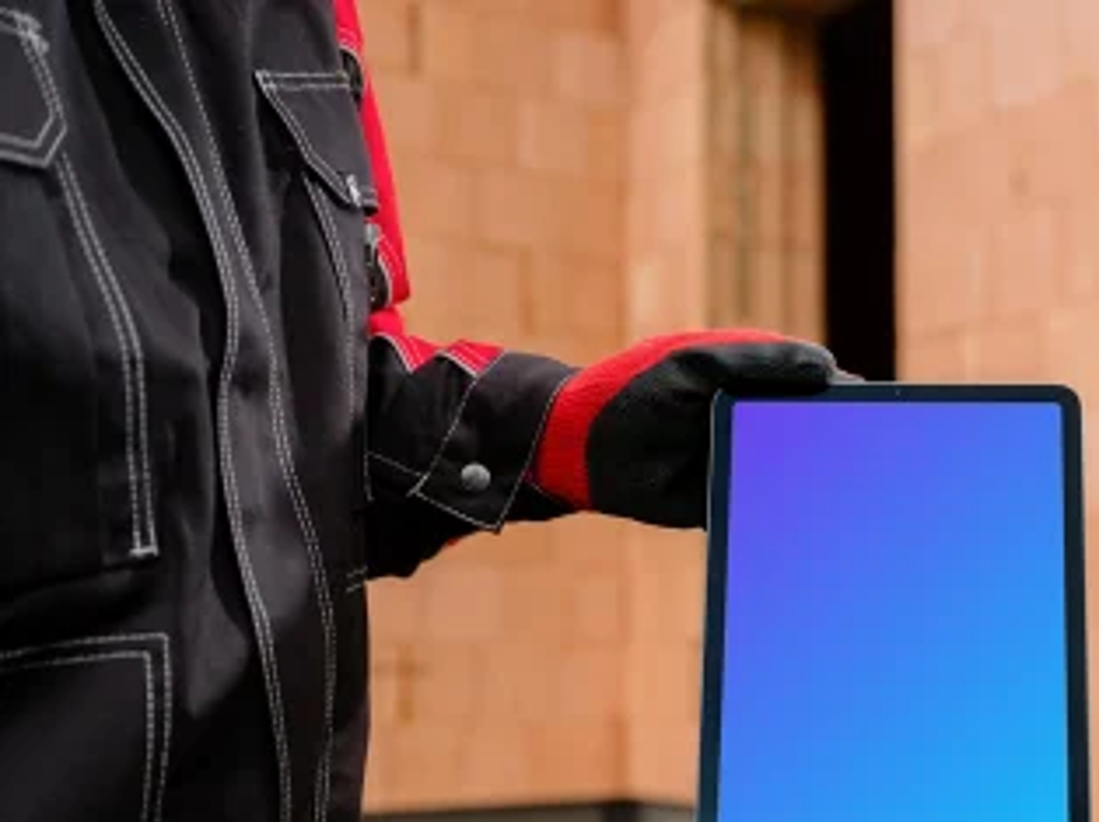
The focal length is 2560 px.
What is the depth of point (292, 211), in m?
1.313
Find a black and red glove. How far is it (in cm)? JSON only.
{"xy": [663, 421], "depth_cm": 134.3}
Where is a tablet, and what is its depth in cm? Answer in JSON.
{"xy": [897, 638], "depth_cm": 124.2}
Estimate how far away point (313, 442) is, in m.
1.293
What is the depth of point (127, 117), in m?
1.209
